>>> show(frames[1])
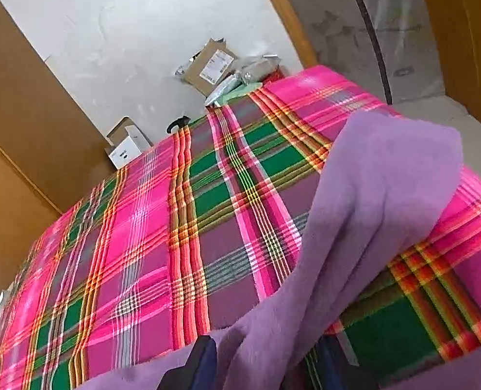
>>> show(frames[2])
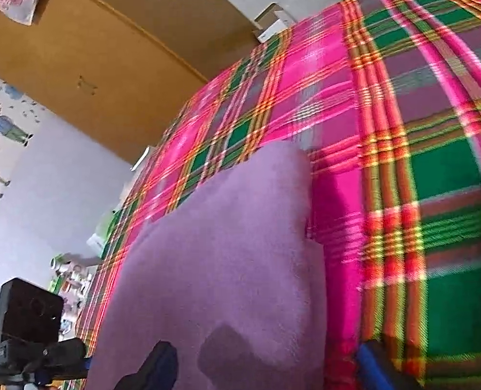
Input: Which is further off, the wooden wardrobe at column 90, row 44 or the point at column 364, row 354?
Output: the wooden wardrobe at column 90, row 44
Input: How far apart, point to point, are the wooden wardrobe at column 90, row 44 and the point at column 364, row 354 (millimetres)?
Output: around 1242 millimeters
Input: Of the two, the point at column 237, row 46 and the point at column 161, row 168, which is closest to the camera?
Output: the point at column 161, row 168
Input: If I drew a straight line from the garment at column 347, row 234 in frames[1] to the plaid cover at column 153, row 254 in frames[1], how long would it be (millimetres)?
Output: around 190 millimeters
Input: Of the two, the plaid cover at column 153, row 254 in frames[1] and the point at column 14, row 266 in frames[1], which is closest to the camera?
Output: the plaid cover at column 153, row 254 in frames[1]
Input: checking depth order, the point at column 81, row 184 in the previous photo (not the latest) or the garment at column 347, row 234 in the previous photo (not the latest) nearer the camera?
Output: the garment at column 347, row 234 in the previous photo (not the latest)
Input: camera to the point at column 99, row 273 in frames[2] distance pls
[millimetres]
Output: around 491 millimeters
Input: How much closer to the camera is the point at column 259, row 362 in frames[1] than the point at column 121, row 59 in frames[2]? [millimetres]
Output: 875 millimeters
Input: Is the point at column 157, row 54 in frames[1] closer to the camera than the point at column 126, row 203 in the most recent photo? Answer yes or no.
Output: no
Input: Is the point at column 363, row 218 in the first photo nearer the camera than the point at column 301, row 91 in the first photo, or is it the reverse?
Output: the point at column 363, row 218 in the first photo
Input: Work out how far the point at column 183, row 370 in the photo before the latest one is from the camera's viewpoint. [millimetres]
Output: around 85 millimeters
